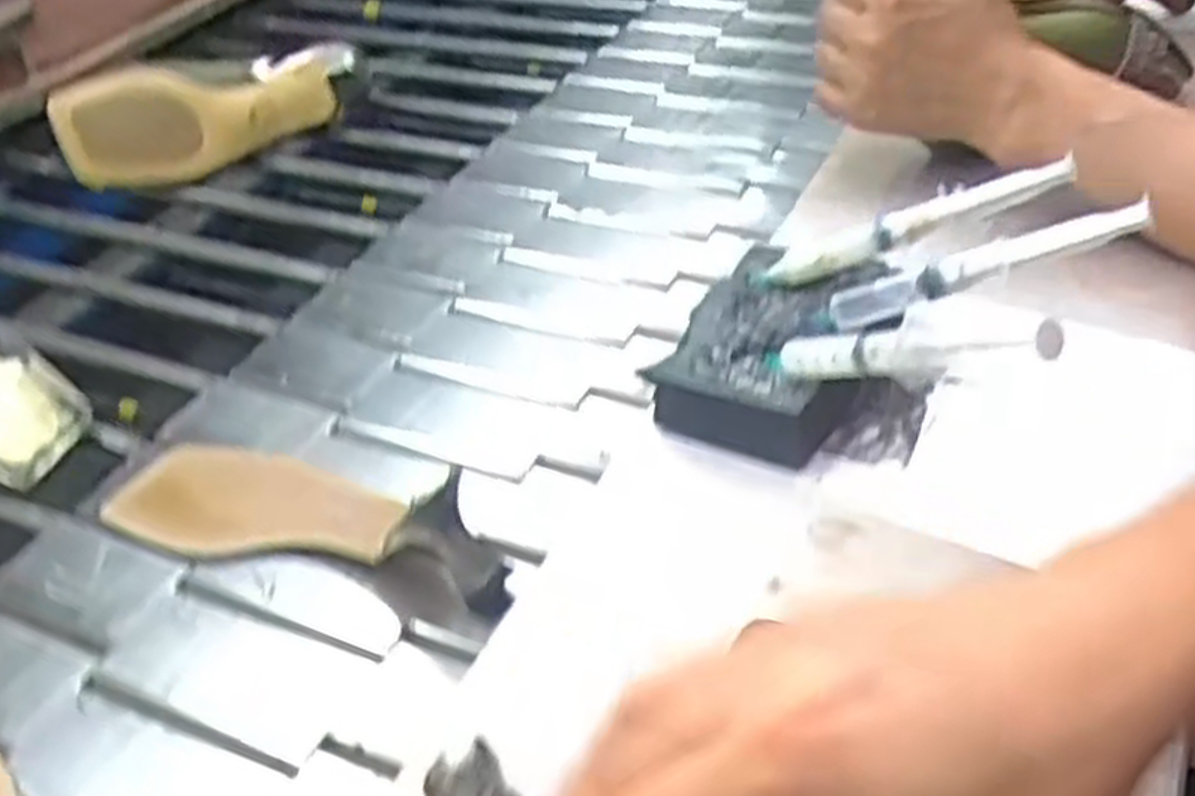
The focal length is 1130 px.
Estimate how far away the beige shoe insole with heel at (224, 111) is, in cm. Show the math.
Edges: (46, 117), (367, 80)
True size ≈ 25.9 cm
Size in the image = √((367 − 46)² + (117 − 80)²) = 323 px
Distance from the camera = focal length × true size / size in the image = 1130 × 25.9 / 323 = 90.6 cm
